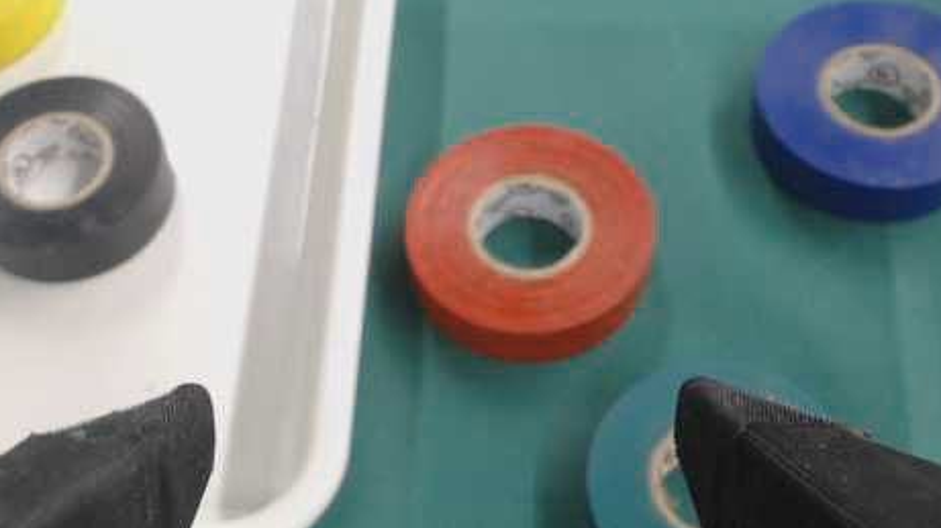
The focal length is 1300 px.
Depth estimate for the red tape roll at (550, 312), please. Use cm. 37.3cm
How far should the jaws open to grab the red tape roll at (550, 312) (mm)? 73mm
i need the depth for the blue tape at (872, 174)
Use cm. 38.8cm
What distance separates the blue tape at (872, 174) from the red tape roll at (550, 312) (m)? 0.108m
